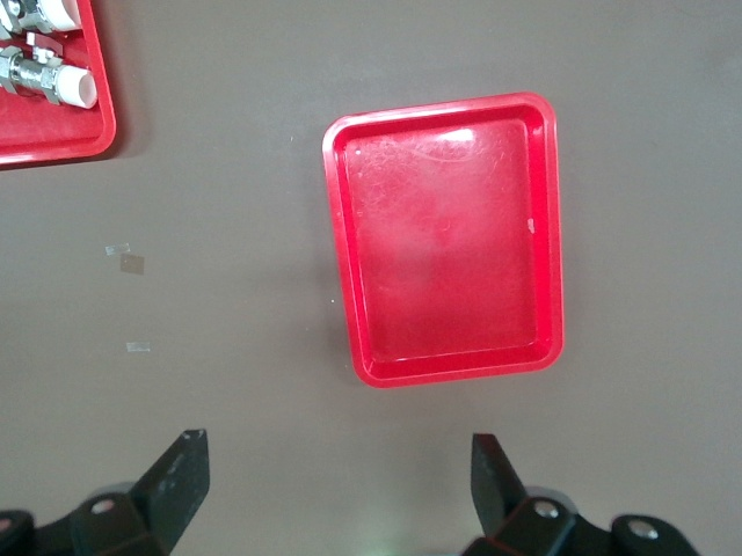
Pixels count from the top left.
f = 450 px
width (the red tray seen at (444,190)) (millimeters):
261
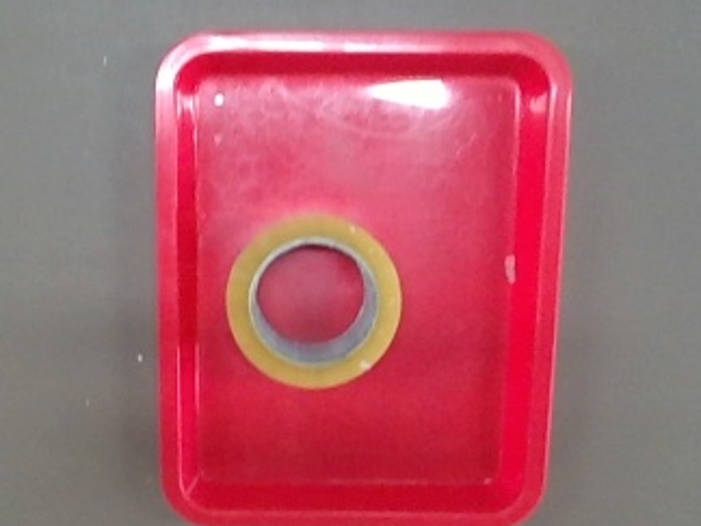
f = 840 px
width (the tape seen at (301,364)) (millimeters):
115
